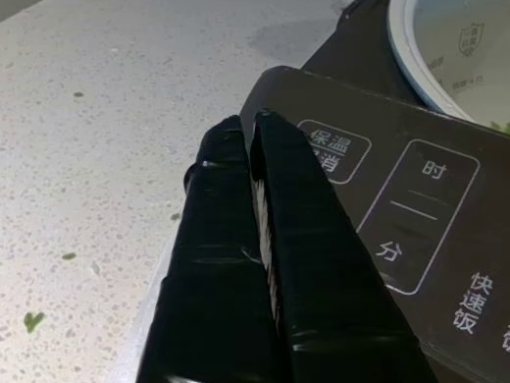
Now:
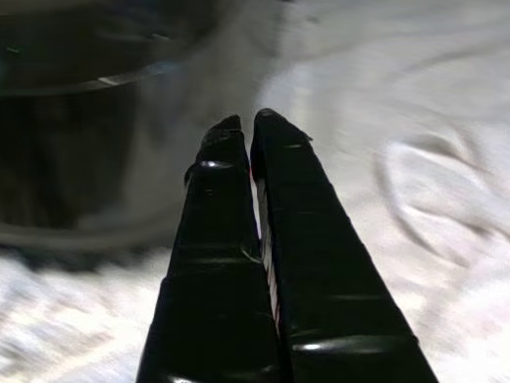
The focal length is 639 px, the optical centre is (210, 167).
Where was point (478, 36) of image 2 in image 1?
out of view
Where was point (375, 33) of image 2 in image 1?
out of view
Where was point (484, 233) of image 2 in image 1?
out of view
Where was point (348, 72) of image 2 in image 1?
out of view
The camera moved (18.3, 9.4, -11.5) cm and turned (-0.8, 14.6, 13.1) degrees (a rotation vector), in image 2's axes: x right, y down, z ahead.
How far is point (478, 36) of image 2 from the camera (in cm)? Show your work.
In image 1: out of view, so can't triangulate
Estimated depth: about 53.4 cm
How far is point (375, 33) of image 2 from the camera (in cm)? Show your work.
In image 1: out of view, so can't triangulate
Estimated depth: about 53.7 cm
